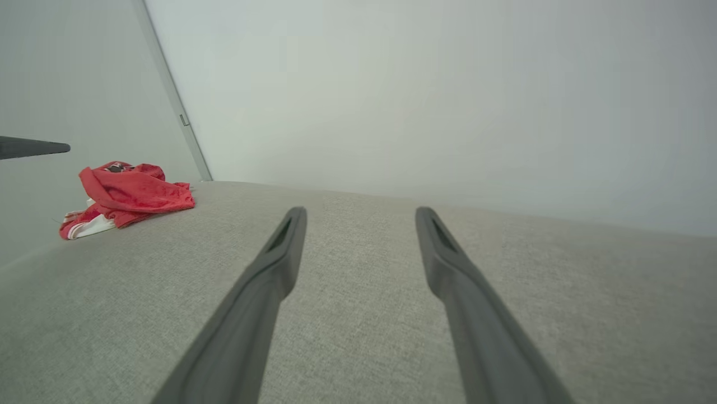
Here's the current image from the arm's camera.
The scene depth at the garment at (129, 190) is 40.6 centimetres.
The distance from the camera to the point at (222, 222) is 36.3 centimetres.
The camera sees the point at (522, 271) at a depth of 21.9 centimetres.
Between the point at (433, 370) and the point at (241, 305), the one lying at greater depth is the point at (433, 370).
